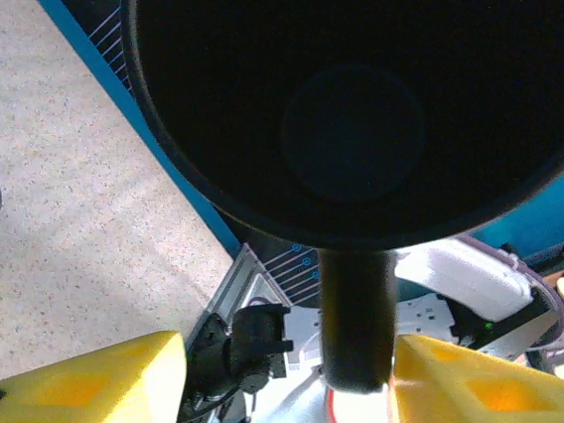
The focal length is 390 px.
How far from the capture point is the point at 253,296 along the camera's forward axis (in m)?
0.72

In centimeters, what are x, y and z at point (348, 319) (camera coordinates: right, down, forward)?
(1.4, 2.3, 8.3)

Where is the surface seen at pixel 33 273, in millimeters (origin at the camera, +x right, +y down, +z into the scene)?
(-255, 64, 393)

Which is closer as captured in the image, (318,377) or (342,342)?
(342,342)

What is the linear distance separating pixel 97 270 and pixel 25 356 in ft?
0.42

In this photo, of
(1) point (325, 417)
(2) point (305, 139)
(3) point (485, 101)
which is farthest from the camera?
(1) point (325, 417)

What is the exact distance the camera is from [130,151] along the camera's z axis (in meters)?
0.62

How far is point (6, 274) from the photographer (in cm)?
37.0

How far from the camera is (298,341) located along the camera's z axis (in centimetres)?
44.8

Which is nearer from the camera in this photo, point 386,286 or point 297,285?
point 386,286

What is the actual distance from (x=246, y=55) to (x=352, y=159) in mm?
42

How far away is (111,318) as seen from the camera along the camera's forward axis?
0.45 m

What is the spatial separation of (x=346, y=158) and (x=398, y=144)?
0.02 metres

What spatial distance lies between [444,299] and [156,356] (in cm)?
43.7

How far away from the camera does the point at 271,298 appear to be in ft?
2.52

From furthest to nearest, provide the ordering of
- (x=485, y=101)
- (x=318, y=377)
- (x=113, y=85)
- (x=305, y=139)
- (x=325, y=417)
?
(x=318, y=377) > (x=325, y=417) > (x=113, y=85) > (x=305, y=139) > (x=485, y=101)

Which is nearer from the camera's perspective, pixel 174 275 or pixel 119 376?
pixel 119 376

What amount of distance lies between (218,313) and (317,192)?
535 mm

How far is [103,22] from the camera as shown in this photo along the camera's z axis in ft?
2.20

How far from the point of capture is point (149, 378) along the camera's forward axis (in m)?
0.07

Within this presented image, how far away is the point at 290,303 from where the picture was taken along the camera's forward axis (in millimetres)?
814

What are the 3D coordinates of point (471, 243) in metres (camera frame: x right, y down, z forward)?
(0.183, 0.031, 0.372)

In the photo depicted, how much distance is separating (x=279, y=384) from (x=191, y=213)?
330 millimetres
